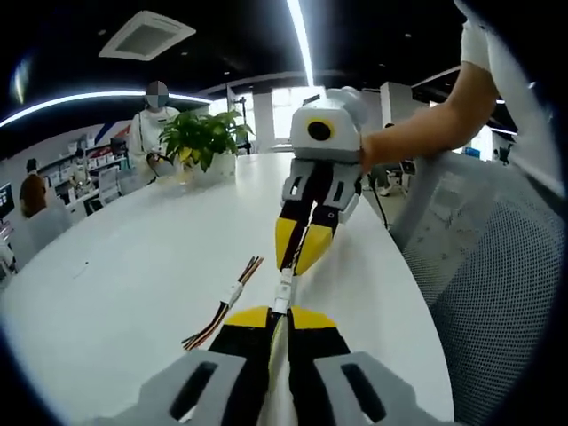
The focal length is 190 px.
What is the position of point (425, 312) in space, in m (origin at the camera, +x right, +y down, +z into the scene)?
(0.154, 0.098, 0.138)

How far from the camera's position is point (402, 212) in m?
0.281

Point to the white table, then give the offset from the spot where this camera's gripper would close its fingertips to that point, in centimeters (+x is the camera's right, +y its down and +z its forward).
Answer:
[133,266], offset (-25.4, 2.8, 11.7)

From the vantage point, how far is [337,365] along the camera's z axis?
48 millimetres

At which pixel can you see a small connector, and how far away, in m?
(281, 302), 0.128 m

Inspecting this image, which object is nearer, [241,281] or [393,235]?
[241,281]

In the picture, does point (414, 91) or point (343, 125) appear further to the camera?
point (414, 91)

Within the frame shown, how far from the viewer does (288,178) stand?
0.685ft

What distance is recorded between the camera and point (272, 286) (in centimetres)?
21.0

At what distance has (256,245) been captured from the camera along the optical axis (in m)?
0.294

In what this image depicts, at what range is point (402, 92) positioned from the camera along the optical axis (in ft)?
10.303

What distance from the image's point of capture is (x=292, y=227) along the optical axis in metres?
0.174

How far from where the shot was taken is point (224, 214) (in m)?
0.420

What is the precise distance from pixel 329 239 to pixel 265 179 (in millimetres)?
581

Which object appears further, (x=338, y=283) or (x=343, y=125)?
(x=338, y=283)

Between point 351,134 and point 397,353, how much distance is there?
210 millimetres

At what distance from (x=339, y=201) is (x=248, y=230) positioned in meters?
0.207

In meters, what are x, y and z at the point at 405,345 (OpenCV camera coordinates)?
(0.112, 0.113, 0.114)

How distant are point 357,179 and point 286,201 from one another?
79mm
